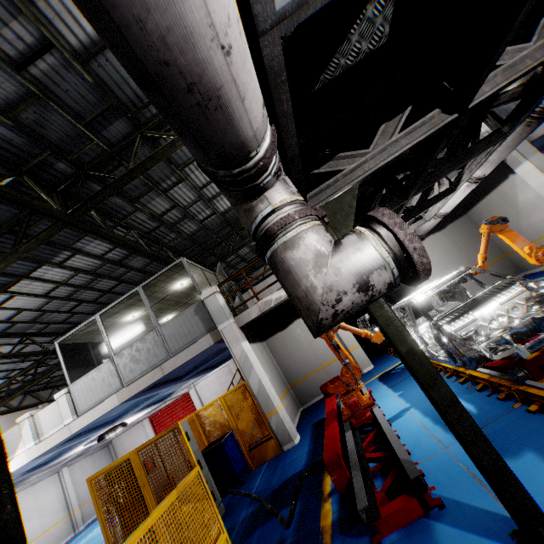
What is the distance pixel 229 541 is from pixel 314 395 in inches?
312

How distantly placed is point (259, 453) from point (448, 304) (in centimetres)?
690

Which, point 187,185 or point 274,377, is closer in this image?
point 187,185

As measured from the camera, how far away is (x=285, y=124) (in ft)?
5.49

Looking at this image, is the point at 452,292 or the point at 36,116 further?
the point at 452,292

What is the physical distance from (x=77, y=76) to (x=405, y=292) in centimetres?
1452

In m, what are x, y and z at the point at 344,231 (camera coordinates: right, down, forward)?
(0.79, -0.44, 2.94)

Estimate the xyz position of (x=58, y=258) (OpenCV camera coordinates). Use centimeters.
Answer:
(-762, -47, 970)

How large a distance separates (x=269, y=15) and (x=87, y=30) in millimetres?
6420

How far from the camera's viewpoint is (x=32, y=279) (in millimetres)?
9797

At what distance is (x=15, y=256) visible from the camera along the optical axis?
7188 millimetres

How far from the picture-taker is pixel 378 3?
88.0 inches

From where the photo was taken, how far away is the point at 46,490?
1627cm

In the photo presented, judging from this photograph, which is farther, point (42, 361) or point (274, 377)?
point (42, 361)

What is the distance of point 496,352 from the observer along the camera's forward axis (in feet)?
12.6

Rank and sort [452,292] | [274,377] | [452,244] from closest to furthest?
[452,292] < [274,377] < [452,244]

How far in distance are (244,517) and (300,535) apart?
2163 millimetres

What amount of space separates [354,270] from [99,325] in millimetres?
11238

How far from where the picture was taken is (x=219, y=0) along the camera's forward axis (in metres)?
0.88

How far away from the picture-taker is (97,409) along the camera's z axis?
9.54m

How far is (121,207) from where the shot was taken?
9266 mm

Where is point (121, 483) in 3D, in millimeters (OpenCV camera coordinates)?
(-2579, 3631, 4676)

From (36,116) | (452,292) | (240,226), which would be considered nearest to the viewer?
(36,116)
